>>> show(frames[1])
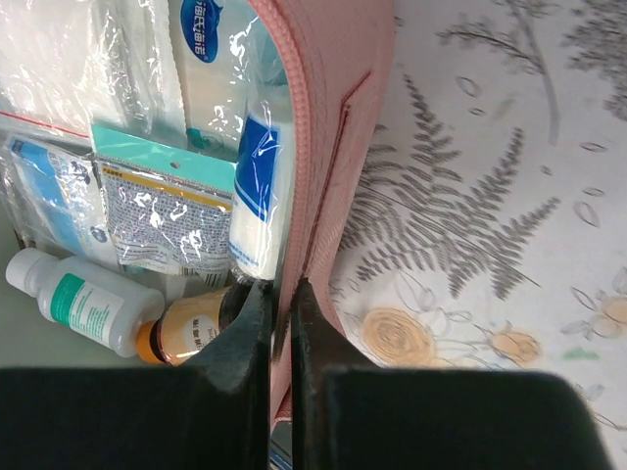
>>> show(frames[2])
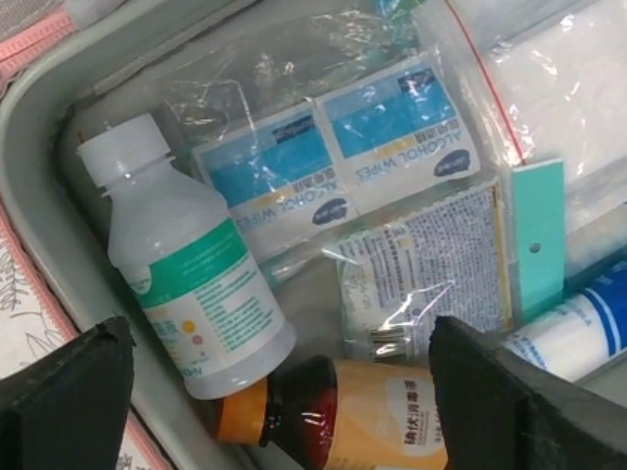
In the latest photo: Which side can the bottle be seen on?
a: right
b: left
b: left
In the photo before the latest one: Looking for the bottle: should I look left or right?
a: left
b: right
a: left
